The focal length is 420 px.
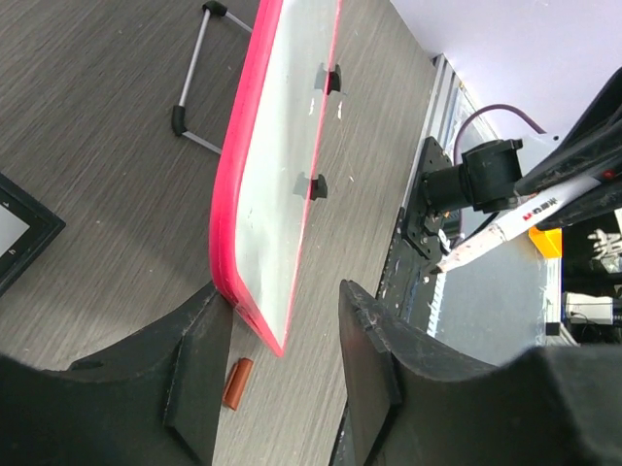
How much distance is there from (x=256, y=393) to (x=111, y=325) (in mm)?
142

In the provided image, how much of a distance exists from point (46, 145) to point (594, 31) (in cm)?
78.4

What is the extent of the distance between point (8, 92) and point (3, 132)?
0.096ft

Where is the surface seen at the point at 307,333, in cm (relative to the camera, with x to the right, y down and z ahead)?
(-0.4, 10.2, 42.4)

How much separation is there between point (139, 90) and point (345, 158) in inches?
10.18

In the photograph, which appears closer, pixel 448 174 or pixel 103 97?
pixel 103 97

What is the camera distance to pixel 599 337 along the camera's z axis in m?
3.43

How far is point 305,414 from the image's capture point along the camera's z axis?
0.40 metres

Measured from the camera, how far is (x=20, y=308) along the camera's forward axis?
25.5cm

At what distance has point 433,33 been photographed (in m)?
0.74

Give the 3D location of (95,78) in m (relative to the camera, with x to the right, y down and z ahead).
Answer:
(-0.167, -0.120, 0.317)

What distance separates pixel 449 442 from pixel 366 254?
0.47 meters

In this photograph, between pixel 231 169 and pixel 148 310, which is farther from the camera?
pixel 148 310

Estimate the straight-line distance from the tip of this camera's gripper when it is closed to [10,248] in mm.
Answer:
194

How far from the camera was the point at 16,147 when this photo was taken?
0.27 meters

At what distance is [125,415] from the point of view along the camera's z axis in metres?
0.05

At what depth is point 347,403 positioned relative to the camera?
1.459 feet

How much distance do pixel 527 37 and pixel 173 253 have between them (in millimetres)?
694

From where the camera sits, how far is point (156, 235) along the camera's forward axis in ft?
1.08

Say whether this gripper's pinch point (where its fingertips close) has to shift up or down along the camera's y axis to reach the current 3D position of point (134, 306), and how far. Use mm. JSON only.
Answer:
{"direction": "down", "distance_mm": 36}

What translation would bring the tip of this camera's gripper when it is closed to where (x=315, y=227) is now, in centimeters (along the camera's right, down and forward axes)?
(1.4, -2.5, 31.2)

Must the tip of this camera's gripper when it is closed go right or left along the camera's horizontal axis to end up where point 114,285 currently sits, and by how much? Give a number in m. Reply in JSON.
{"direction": "left", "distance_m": 0.134}

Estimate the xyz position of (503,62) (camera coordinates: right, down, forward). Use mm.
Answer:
(343, -304, 761)

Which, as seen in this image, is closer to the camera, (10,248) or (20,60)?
(10,248)

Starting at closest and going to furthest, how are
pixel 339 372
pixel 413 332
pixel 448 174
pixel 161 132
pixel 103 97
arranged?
pixel 413 332
pixel 103 97
pixel 161 132
pixel 339 372
pixel 448 174

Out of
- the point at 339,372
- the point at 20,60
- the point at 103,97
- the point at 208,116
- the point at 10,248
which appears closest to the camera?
the point at 10,248

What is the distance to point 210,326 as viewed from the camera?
0.329 feet
